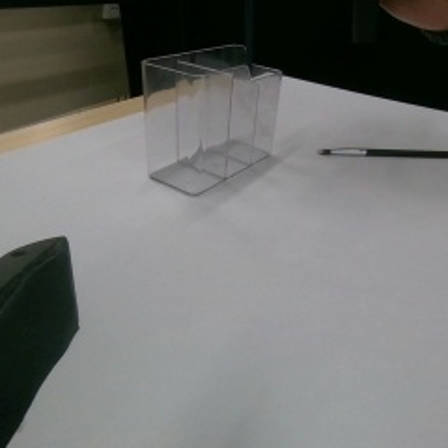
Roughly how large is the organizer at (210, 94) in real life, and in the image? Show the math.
Physical span ≈ 12.6 cm
Edge pixels: (210, 48), (217, 184)
Span in pixels = √((217 - 210)² + (184 - 48)²) = 136 px
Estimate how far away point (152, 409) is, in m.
0.180
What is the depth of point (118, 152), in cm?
40.7
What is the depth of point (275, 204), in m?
0.342
